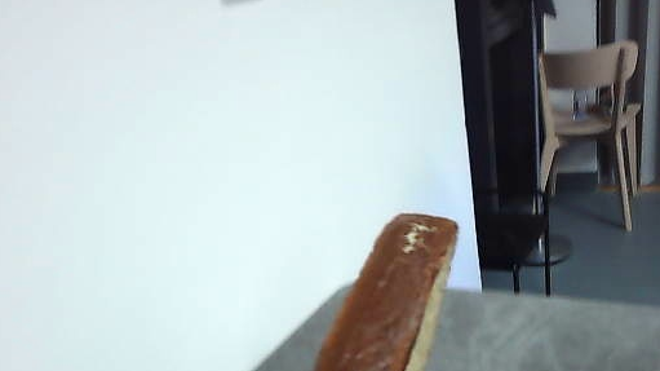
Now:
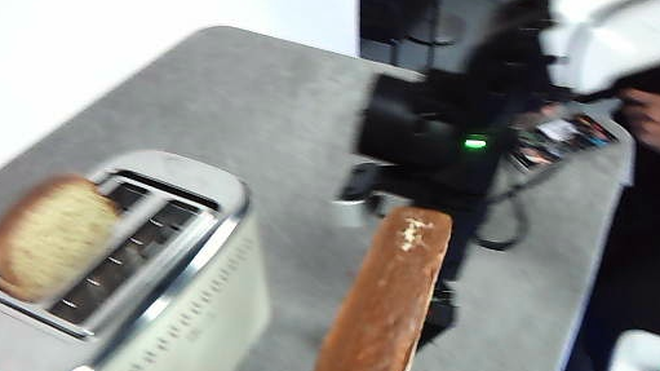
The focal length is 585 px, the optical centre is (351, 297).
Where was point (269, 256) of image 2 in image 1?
out of view
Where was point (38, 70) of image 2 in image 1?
[195, 356]
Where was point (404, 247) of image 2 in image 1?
moved
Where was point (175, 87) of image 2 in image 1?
hidden
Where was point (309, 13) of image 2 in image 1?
hidden
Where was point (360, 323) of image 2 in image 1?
moved
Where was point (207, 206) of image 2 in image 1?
out of view
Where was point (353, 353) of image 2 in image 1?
moved
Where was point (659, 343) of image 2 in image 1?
out of view
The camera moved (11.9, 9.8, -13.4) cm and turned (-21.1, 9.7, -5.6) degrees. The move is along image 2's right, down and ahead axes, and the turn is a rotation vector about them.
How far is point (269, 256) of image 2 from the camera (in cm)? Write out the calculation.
In image 1: out of view, so can't triangulate
Estimated depth ~ 71.2 cm
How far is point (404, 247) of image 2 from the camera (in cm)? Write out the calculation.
In image 1: it moved, so can't triangulate
Estimated depth ~ 13.0 cm
